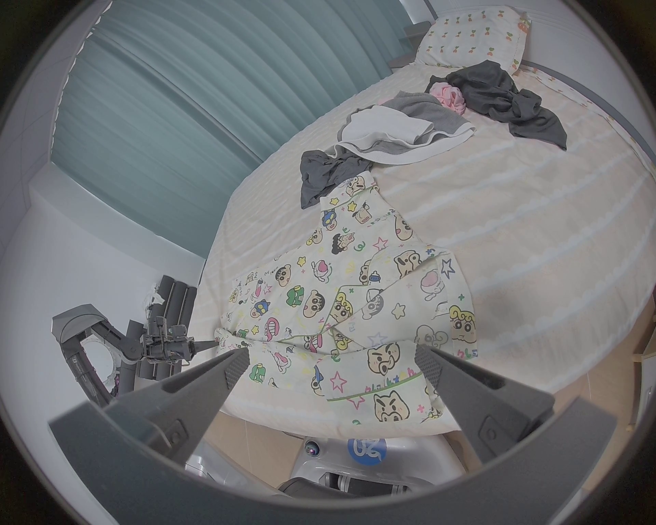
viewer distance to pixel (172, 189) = 1354 mm
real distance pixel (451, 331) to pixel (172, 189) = 2249 mm
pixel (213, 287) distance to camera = 684 mm
